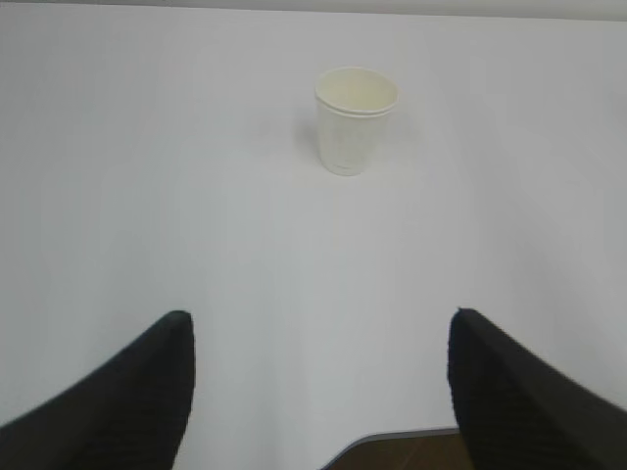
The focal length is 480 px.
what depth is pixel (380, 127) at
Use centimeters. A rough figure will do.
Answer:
Roughly 45 cm.
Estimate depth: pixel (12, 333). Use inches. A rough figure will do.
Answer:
14 in from the camera.
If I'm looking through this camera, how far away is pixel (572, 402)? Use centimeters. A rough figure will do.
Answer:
Close to 8 cm.
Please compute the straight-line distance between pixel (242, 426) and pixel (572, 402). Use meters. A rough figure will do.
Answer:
Roughly 0.29 m in a straight line.
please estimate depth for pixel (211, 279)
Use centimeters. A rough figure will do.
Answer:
Approximately 40 cm.
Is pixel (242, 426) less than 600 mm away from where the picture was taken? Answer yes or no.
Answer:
yes
